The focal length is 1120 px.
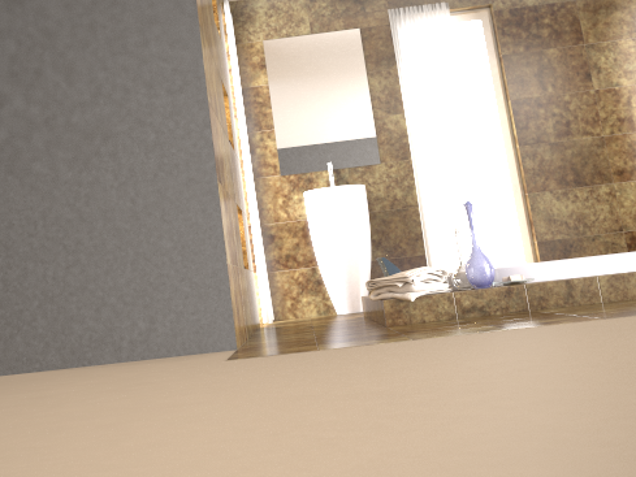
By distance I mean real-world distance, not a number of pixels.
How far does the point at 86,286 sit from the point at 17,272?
31 centimetres

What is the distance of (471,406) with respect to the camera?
2.04m

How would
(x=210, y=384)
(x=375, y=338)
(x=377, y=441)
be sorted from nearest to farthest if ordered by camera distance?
(x=377, y=441)
(x=210, y=384)
(x=375, y=338)

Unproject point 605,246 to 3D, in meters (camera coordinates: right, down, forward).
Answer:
(2.10, 0.02, 8.80)

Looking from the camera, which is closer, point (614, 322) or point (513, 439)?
point (513, 439)

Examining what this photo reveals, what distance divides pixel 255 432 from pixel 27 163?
3.24 m

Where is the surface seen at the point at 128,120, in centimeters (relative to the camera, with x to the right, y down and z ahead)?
(-84, -51, 495)

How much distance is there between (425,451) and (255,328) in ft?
17.4

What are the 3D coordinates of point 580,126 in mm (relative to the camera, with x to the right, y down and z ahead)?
(1984, -866, 8833)

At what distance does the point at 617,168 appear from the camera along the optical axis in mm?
8823

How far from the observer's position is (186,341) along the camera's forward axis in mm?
4919

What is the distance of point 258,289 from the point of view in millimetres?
8543

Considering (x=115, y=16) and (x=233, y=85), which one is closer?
(x=115, y=16)

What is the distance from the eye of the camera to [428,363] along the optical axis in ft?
10.1

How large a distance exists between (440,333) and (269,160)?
451 cm

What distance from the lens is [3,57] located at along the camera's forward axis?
495 centimetres

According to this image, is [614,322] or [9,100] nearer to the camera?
[614,322]

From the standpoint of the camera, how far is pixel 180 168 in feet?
16.2

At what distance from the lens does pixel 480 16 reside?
8958mm

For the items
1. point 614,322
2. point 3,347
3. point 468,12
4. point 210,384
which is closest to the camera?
point 210,384

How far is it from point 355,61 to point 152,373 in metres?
5.30

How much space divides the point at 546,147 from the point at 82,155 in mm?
4776

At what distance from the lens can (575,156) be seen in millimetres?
8823
